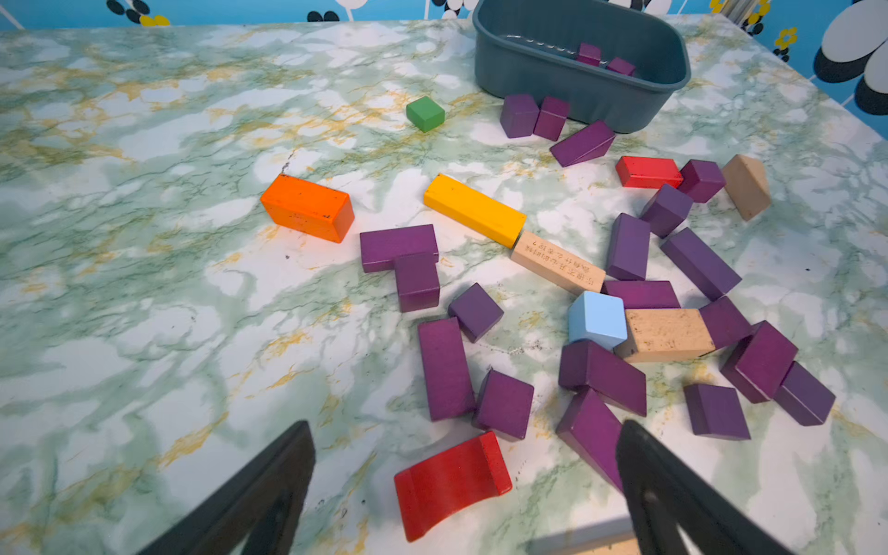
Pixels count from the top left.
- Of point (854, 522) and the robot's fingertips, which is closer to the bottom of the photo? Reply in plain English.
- Point (854, 522) is nearer the bottom of the photo than the robot's fingertips.
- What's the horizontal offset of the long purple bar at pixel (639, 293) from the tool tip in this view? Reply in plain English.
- Roughly 0.147 meters right for the long purple bar at pixel (639, 293).
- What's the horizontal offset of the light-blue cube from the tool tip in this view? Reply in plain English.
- Roughly 0.098 meters right for the light-blue cube.
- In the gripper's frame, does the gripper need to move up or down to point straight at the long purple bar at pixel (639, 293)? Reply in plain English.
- In the gripper frame, pointing straight at the long purple bar at pixel (639, 293) requires the gripper to move down.
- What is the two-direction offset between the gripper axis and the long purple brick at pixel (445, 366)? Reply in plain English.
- The in-plane displacement from the gripper axis to the long purple brick at pixel (445, 366) amounts to 0.009 meters left and 0.064 meters down.
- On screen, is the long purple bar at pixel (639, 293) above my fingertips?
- Yes.
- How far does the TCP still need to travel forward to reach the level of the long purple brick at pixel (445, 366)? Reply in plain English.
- The long purple brick at pixel (445, 366) is 0.092 meters ahead.
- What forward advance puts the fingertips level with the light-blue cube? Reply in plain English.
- 0.118 meters ahead.
